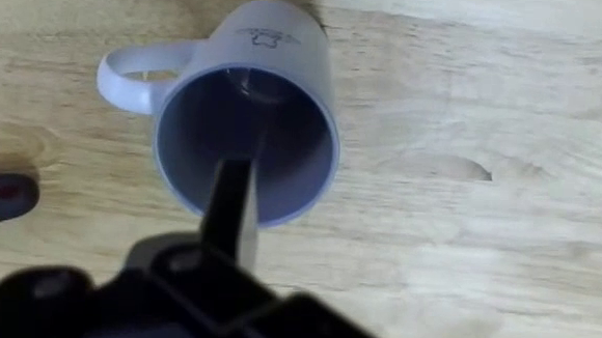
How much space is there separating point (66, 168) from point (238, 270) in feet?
1.358

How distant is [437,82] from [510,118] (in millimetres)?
52

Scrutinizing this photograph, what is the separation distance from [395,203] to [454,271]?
0.067 metres

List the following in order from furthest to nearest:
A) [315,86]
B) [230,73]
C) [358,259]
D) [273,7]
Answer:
1. [358,259]
2. [230,73]
3. [273,7]
4. [315,86]

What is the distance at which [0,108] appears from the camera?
48.4cm

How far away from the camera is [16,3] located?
0.449 m

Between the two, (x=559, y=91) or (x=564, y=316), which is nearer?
(x=559, y=91)

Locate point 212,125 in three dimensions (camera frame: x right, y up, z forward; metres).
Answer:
(-0.048, 0.024, 0.414)

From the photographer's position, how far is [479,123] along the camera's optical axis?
0.470 meters

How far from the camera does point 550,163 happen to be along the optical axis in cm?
48.1

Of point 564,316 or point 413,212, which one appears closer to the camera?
point 413,212

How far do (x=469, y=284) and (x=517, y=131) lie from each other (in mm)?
120

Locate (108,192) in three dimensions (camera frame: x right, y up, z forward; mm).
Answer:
(-127, -15, 511)

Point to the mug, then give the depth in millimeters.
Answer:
(244, 118), 444 millimeters

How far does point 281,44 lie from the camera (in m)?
0.356

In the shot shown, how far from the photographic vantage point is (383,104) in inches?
18.41

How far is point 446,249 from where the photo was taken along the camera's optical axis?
0.517 m

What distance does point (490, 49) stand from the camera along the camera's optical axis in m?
0.446
